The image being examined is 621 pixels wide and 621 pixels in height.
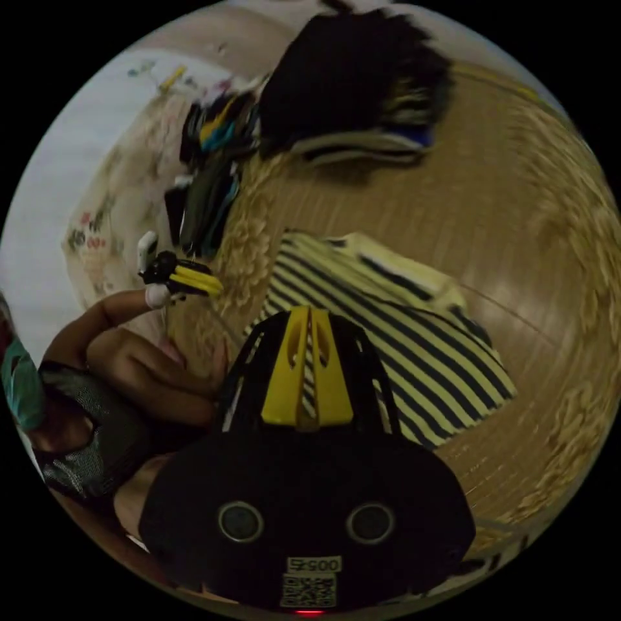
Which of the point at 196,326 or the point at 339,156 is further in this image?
the point at 196,326

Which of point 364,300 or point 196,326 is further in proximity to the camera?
point 196,326

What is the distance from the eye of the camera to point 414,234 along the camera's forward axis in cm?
29.4

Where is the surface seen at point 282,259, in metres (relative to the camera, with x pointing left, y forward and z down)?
(0.078, 0.510, -0.164)

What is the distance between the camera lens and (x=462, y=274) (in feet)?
0.791

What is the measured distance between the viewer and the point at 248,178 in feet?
2.192

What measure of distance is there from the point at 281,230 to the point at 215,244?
463 mm

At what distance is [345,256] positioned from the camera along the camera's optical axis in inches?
15.34

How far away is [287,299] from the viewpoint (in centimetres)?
49.3

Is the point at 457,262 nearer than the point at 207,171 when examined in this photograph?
Yes

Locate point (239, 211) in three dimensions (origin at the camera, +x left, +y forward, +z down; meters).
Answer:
(0.310, 0.694, -0.458)

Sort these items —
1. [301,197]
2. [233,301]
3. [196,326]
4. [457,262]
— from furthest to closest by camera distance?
1. [196,326]
2. [233,301]
3. [301,197]
4. [457,262]

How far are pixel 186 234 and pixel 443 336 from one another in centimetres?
102.5

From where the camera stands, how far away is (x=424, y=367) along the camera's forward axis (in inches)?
11.35

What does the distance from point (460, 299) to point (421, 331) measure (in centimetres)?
9.1

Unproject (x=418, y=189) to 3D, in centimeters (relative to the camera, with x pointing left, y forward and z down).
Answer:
(-22.3, 27.9, -25.8)

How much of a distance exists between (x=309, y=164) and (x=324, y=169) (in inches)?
3.01

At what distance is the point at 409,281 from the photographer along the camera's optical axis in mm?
307

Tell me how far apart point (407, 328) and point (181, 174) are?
1761 millimetres

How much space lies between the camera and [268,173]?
579 millimetres

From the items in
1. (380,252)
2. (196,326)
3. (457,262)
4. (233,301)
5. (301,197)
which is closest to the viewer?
(457,262)

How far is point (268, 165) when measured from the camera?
586mm

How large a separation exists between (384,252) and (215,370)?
79.9 centimetres
